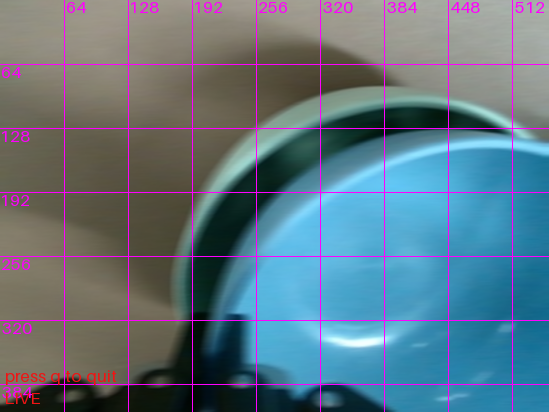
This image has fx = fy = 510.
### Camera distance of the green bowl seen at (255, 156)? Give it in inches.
approximately 6.5 inches

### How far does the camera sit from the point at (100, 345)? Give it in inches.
approximately 9.8 inches

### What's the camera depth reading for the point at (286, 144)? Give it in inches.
approximately 7.6 inches

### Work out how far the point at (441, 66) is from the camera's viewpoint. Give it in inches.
approximately 7.6 inches

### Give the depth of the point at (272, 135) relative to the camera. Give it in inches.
approximately 6.5 inches

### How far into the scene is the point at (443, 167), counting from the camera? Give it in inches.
approximately 6.6 inches

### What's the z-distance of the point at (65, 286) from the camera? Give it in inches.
approximately 9.0 inches

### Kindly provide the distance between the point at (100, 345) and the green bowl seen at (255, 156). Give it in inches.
approximately 5.7 inches

